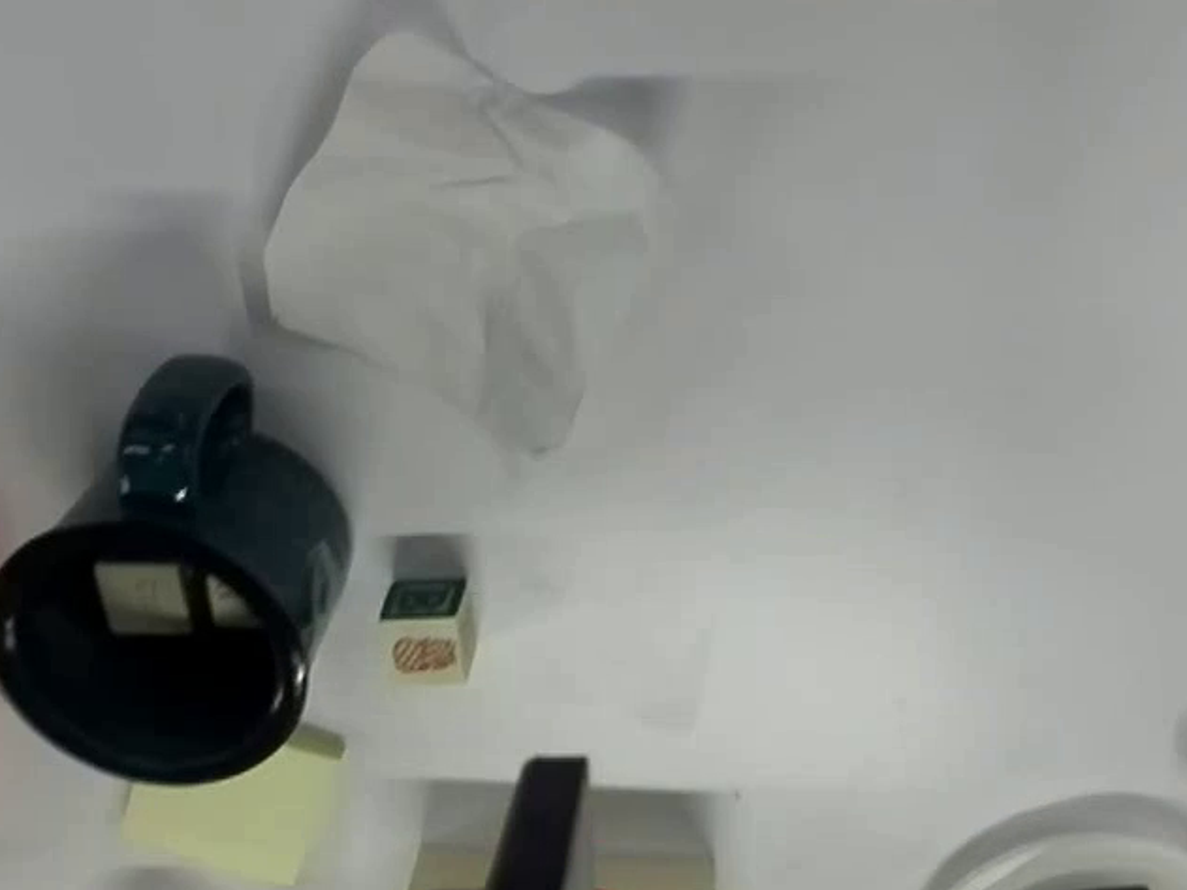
Is the right half of the image free of the dark mug?
A) yes
B) no
A
To set a sponge in the opposite half of the image from the dark mug, should the robot put it in the left or right half?
A) left
B) right
B
